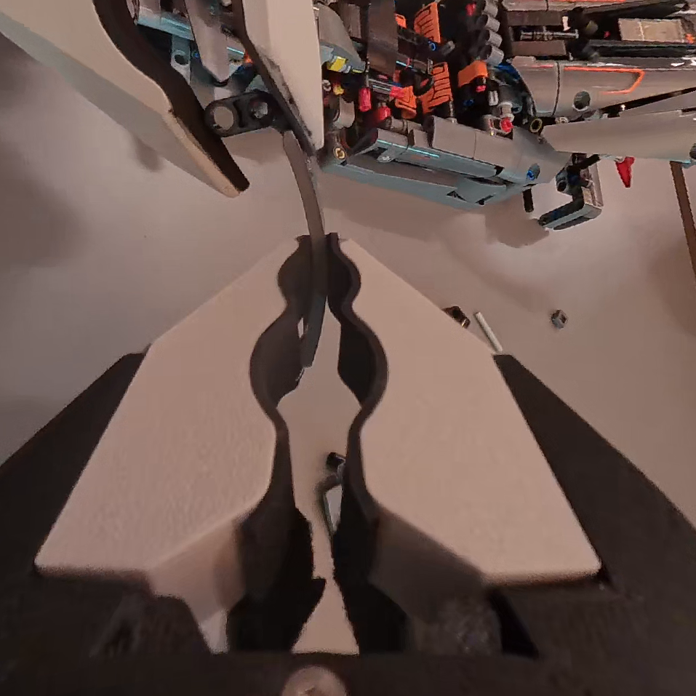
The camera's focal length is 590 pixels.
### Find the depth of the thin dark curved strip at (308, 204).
The thin dark curved strip at (308, 204) sits about 12.7 cm away.

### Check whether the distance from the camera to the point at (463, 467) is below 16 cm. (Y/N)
Y.

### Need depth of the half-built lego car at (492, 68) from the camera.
It's 26.7 cm away.

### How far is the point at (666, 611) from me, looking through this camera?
Approximately 6.5 cm.

